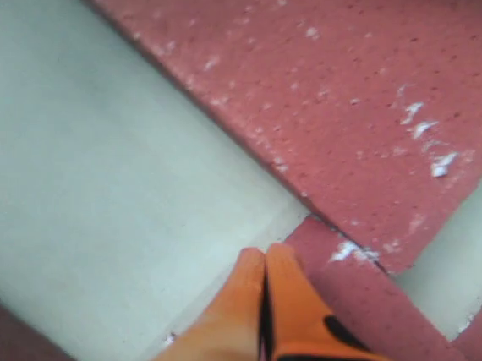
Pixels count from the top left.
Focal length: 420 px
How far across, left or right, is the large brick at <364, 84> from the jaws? right 3.5 centimetres
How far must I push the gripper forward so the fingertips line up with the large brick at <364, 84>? 5.0 centimetres
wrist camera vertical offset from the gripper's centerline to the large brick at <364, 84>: up 4.8 centimetres
